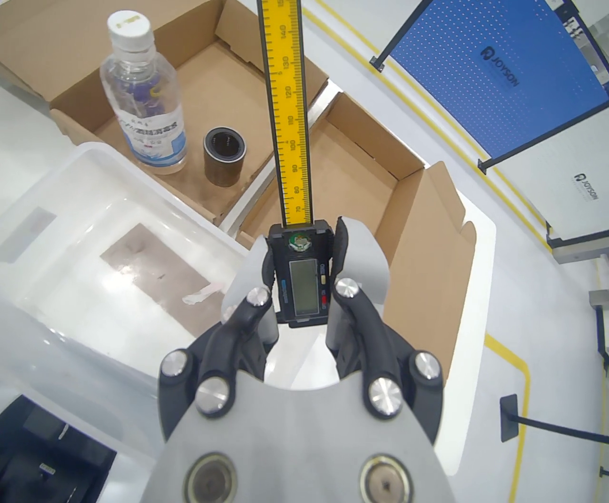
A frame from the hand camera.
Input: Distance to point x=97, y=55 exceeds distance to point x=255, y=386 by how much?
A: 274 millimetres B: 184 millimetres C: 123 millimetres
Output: B
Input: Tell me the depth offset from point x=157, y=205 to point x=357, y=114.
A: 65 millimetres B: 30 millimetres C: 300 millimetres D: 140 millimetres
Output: D
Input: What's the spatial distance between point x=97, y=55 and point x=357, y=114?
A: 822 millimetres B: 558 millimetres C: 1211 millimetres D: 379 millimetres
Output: D
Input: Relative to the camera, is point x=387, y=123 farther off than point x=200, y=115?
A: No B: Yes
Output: B
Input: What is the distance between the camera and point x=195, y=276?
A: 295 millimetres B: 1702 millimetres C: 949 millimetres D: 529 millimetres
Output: A
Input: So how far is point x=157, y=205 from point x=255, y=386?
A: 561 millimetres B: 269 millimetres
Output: B
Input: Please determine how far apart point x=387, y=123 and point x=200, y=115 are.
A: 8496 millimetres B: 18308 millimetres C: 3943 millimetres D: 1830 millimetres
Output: D
